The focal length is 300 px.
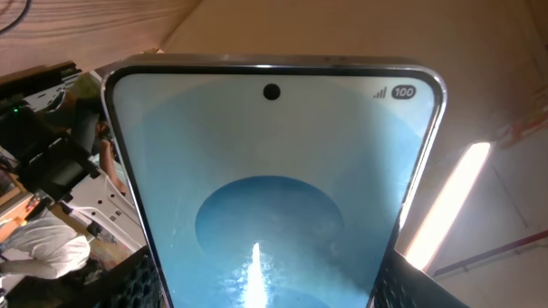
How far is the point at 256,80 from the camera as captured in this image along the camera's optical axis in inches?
2.35

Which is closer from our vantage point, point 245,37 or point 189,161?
point 189,161

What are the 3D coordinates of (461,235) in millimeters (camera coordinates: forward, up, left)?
(2155, -596, -1376)

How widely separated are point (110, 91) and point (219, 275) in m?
0.06

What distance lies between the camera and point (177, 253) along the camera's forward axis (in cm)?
8.4

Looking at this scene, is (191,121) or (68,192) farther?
(68,192)

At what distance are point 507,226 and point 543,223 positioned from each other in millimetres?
204

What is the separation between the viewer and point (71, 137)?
16.76 inches

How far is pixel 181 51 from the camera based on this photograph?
0.85m

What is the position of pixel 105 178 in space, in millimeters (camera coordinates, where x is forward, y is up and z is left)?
(425, -37, 249)

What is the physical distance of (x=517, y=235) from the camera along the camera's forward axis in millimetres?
2031

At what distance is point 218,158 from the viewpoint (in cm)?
6.8

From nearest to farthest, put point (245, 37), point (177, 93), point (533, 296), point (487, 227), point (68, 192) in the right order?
point (177, 93)
point (68, 192)
point (245, 37)
point (533, 296)
point (487, 227)

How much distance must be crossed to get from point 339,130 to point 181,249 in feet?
0.18

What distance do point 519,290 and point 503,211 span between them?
52.3 centimetres

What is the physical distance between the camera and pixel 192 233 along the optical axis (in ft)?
0.26

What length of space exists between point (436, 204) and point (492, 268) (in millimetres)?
597

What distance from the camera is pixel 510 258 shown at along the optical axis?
6.539ft

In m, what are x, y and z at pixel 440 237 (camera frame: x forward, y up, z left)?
(1.898, -0.543, -1.077)

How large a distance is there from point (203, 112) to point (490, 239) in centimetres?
261.4

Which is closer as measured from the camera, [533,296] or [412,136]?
[412,136]

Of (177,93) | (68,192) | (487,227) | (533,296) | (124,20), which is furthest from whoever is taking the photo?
(487,227)

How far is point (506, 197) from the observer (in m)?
2.17
